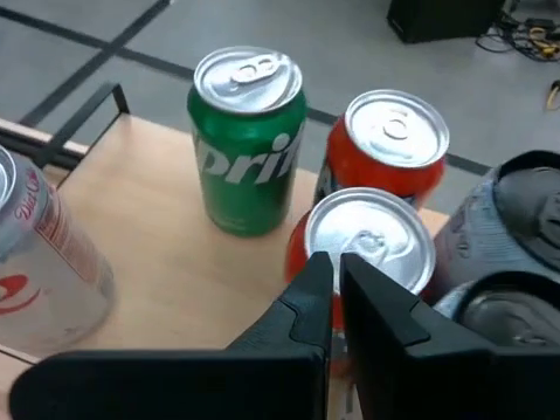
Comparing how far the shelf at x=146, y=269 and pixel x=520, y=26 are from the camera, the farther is pixel x=520, y=26.
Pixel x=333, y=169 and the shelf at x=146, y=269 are 152 millimeters apart.
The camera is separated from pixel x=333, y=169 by 200 millimeters.
